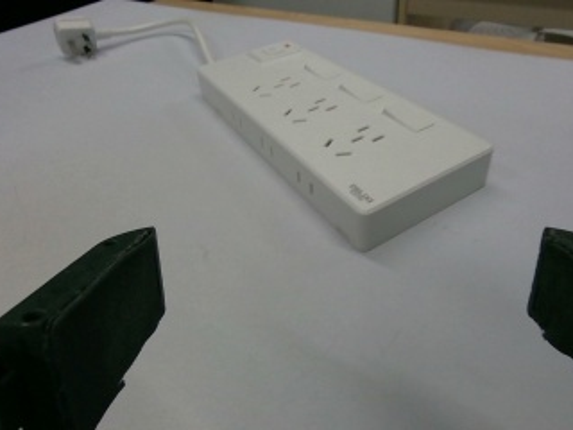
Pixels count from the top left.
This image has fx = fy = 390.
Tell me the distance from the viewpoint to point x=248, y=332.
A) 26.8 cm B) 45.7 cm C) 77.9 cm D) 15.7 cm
D)
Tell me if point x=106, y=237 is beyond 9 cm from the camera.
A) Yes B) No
A)
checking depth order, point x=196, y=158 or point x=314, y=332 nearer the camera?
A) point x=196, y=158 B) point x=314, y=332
B)
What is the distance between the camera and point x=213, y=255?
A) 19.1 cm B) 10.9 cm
A)
